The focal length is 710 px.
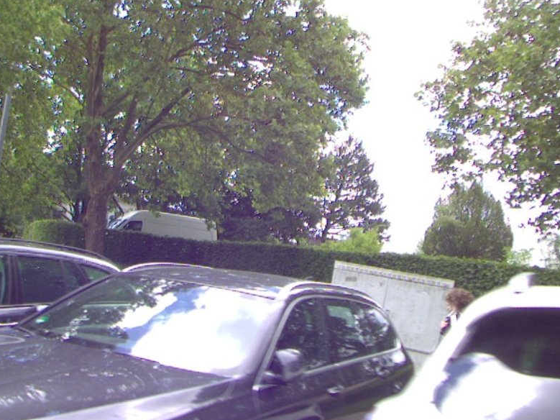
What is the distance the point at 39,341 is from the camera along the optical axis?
3.78 m

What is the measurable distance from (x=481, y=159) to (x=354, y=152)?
37435mm

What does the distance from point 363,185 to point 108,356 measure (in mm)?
48351

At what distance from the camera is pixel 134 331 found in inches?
189

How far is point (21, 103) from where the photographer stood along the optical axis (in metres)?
25.9

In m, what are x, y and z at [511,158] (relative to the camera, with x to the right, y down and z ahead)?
(4.81, -0.99, 15.58)

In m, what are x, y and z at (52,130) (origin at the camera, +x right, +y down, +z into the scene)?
(-11.43, -3.82, 34.99)

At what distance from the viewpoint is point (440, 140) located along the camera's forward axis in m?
17.4

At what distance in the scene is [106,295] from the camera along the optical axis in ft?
14.5

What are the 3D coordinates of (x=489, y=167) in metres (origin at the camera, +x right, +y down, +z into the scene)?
(4.31, -0.82, 15.35)

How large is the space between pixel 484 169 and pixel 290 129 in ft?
14.0

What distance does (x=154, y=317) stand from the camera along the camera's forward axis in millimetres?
5054

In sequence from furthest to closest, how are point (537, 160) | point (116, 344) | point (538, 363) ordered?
point (537, 160), point (116, 344), point (538, 363)

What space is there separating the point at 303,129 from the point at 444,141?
336cm

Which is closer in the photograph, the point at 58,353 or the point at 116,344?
the point at 58,353

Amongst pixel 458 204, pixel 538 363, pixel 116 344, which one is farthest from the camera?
pixel 458 204

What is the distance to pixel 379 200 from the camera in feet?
176

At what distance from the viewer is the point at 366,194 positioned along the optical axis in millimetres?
55027

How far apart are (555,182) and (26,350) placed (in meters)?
12.4

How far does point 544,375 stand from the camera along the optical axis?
1.82 metres

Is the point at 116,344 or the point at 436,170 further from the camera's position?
the point at 436,170

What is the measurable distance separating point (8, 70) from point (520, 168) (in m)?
10.4

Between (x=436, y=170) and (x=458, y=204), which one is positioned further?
(x=458, y=204)
